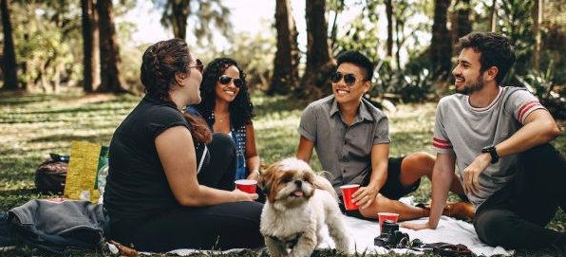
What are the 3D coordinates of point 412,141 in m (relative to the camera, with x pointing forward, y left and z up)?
(10.29, -2.58, -0.27)

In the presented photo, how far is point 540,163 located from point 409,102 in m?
12.9

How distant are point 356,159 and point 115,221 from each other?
215 centimetres

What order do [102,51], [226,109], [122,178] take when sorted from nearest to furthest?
[122,178] < [226,109] < [102,51]

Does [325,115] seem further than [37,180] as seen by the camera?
No

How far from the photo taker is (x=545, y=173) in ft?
11.3

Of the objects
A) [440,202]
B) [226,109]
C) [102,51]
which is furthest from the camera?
[102,51]

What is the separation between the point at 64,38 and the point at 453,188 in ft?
115

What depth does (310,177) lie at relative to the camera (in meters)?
3.17

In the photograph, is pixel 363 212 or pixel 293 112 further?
pixel 293 112

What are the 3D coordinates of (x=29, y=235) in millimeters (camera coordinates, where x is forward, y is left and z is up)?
(3572, 1669, -708)

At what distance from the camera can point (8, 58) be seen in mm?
25664

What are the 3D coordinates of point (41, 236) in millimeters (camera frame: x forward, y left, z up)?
(3582, 1600, -718)

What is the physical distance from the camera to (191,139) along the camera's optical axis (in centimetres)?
329

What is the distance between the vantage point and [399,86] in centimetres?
1631

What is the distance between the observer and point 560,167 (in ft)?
11.2

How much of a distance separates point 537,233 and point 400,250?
965mm

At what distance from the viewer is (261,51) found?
36.9 meters

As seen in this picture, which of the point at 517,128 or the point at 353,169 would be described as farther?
the point at 353,169

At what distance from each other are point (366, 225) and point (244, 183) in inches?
49.8

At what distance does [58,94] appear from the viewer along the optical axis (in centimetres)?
2747

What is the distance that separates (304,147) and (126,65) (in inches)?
1415

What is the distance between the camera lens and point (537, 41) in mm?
14123
